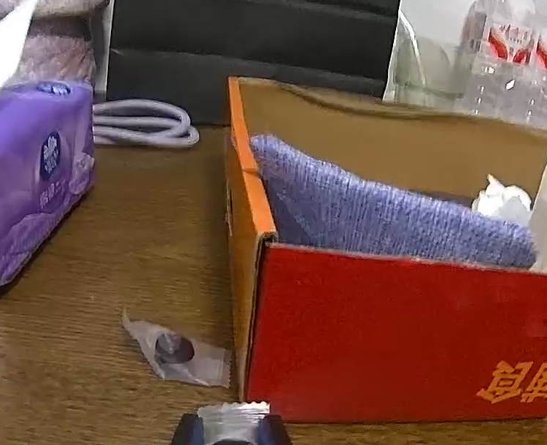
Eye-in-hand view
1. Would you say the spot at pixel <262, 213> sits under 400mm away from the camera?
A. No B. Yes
B
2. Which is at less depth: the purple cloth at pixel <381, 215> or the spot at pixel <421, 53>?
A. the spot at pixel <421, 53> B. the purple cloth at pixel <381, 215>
B
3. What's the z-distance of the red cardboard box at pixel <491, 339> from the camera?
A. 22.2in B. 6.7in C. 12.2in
B
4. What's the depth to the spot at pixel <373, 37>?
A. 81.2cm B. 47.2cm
B
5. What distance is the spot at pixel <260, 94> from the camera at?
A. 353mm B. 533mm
A
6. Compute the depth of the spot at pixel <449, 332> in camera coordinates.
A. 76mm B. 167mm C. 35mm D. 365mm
B
